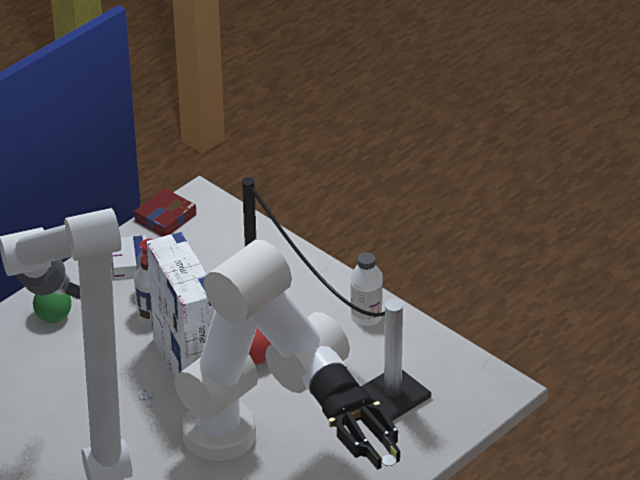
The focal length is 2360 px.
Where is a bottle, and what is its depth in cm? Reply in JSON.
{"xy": [366, 290], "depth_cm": 399.6}
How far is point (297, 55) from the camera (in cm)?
567.7
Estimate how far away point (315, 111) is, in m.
5.507
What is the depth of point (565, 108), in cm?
550.6
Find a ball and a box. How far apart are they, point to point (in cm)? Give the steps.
Ball: pixel (52, 307), depth ≈ 401.9 cm
Box: pixel (177, 301), depth ≈ 379.3 cm
Gap across the image ≈ 22.7 cm
Depth gap = 401.9 - 379.3 = 22.6 cm
Total distance = sqrt(gap across the image^2 + depth gap^2) = sqrt(22.7^2 + 22.6^2) = 32.0 cm
